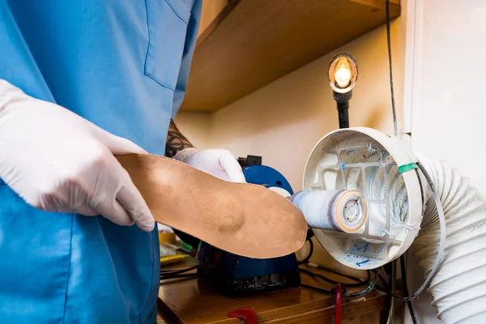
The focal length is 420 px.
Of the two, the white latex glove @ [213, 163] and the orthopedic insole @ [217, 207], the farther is the white latex glove.
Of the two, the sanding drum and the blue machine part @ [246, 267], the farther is the blue machine part.
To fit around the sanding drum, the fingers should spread 4.8 cm.
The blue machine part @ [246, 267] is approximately 20.8 cm in width.
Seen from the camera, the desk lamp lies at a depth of 69.6 cm.
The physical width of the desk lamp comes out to 4.3 cm.
